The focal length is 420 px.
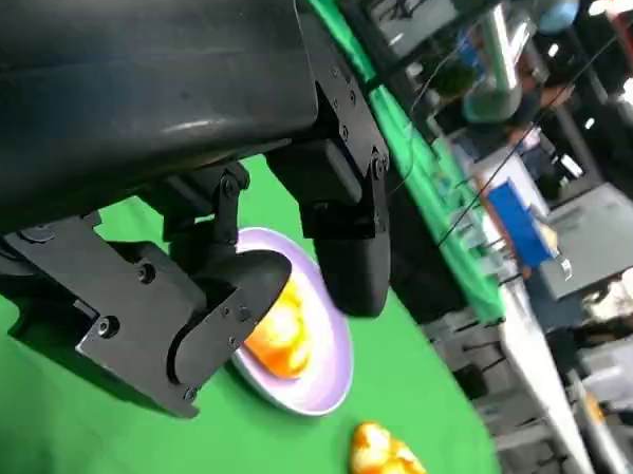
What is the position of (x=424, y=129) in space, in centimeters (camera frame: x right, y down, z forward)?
(32.0, -32.1, 123.0)

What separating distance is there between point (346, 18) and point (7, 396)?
1044mm

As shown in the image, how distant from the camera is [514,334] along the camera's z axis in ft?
4.12

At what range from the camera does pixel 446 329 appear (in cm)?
110.9

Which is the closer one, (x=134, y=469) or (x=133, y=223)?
(x=134, y=469)

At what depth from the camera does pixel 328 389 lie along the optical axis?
420mm

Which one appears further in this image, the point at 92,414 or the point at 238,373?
the point at 238,373

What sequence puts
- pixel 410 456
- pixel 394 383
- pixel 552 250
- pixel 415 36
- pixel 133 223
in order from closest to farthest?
pixel 133 223, pixel 410 456, pixel 394 383, pixel 552 250, pixel 415 36

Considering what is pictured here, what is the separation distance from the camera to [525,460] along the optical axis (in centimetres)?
285.4

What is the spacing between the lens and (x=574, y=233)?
1.40 m

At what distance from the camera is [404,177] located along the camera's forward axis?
3.052 ft

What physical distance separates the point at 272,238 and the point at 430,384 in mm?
387

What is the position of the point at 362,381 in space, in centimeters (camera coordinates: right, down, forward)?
(5.6, 17.4, 49.6)

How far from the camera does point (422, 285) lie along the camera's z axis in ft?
3.45

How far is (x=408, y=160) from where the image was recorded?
0.95 m

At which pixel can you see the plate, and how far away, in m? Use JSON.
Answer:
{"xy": [322, 375], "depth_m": 0.430}

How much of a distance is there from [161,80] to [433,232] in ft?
3.17

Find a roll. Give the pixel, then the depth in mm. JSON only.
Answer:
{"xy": [277, 337], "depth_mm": 358}

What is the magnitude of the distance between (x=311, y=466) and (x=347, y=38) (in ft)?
2.94
